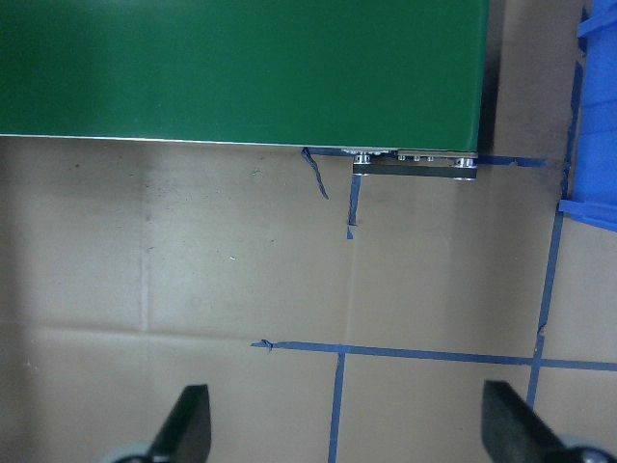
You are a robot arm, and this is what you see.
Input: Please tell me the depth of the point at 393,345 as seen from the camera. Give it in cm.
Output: Approximately 54.7 cm.
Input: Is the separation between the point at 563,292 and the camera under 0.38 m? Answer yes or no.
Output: No.
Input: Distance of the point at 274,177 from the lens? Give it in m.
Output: Around 0.520 m.
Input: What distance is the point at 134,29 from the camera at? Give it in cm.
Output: Looks like 43.6 cm.
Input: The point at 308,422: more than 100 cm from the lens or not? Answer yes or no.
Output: No.
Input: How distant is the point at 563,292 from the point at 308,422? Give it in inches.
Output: About 13.7 in, straight-line.
